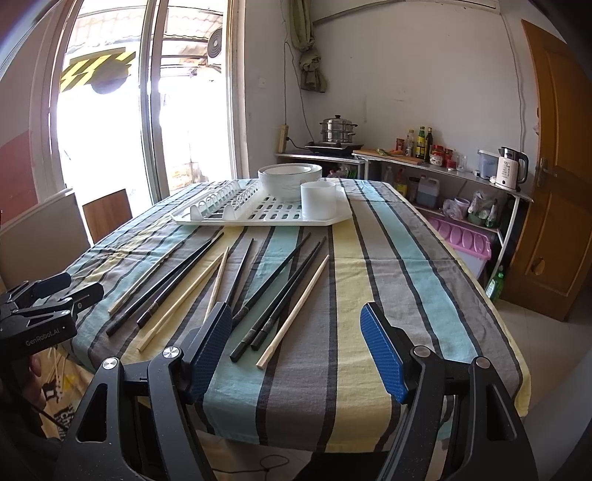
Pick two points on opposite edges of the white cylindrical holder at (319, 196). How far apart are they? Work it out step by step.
Real size ≈ 6.4 cm
Edges: (301, 201), (336, 199)
Size in the image = √((336 - 301)² + (201 - 199)²) = 35 px
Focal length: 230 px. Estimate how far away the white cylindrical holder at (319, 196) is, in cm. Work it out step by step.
Depth = focal length × real size / size in the image = 230 × 6.4 / 35 = 42.1 cm
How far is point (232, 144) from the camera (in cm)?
151.9
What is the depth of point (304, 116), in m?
1.769
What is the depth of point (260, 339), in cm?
19.7
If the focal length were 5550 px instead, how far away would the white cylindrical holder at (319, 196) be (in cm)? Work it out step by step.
Depth = focal length × real size / size in the image = 5550 × 6.4 / 35 = 1014.9 cm
